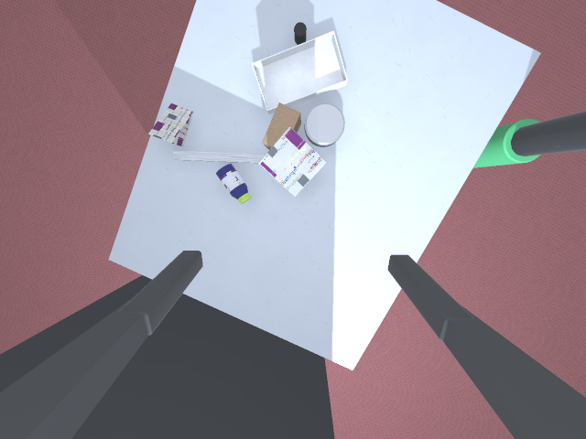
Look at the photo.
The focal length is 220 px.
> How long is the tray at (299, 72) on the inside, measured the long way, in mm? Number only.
175
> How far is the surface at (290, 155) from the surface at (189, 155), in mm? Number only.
315
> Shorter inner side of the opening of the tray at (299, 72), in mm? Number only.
95
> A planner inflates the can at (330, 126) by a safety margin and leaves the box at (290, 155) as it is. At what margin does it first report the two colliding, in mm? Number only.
35
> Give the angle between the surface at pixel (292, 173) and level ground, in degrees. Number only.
0
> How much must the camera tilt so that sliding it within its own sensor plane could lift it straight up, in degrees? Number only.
81
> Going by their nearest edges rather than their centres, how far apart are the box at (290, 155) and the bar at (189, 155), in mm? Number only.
21
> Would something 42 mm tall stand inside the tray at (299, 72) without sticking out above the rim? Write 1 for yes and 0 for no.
0
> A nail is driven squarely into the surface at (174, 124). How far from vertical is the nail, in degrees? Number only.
29
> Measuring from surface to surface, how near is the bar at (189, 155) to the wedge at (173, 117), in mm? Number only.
10
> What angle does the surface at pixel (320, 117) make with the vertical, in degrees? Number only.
90
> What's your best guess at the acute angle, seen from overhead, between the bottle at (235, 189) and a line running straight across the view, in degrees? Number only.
56
